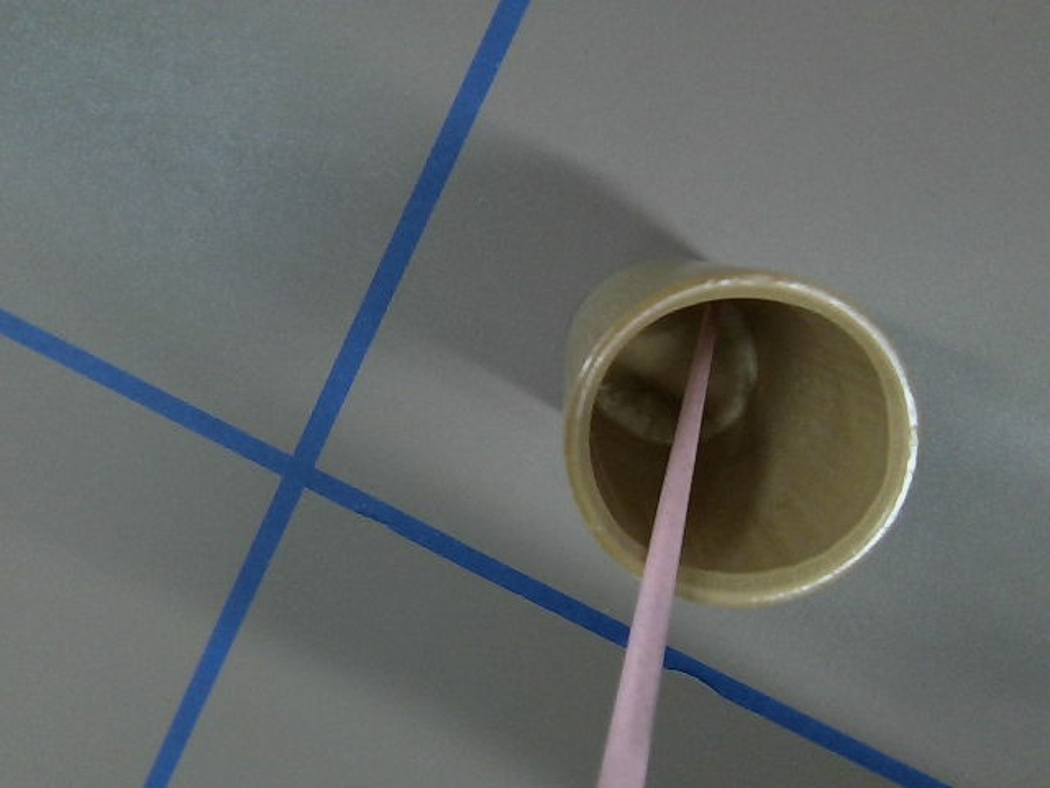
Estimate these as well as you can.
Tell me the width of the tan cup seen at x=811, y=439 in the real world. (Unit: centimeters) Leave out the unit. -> 8
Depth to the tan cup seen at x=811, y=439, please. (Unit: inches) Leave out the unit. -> 9
